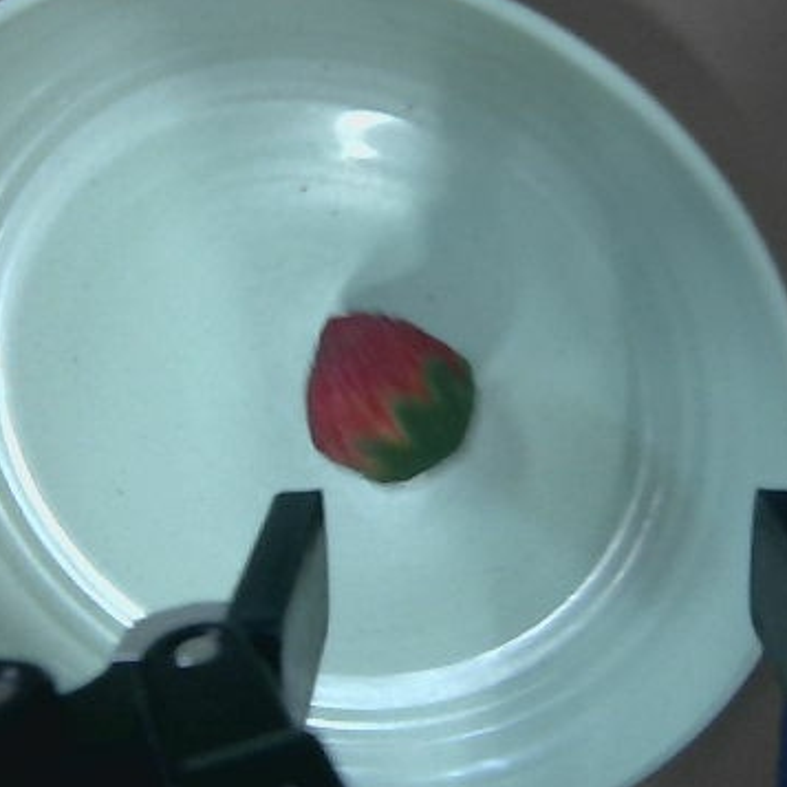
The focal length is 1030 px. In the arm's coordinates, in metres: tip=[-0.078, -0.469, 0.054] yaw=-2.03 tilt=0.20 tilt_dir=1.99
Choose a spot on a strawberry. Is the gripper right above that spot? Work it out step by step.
Strawberry: at (391, 391)
Spot straight below the gripper: (560, 400)
Error right in the image ≈ -0.031 m
Error up in the image ≈ 0.007 m
Image right, in the arm's axes = (cos(yaw), sin(yaw)) = (cos(-2.03), sin(-2.03)) = (-0.443, -0.896)
Image up, in the arm's axes = (-sin(yaw), cos(yaw)) = (0.896, -0.443)
Move = error right × image right + error up × image up = -0.031 × (-0.443, -0.896) + 0.007 × (0.896, -0.443) = (0.020, 0.025) m
New position = tip + move = (-0.078, -0.469) + (0.020, 0.025) = (-0.058, -0.444) m
Distance to move = √(0.020² + 0.025²) = 0.032 m
Lined up (within 0.02 m)? 0.032 ≥ 0.02, so no
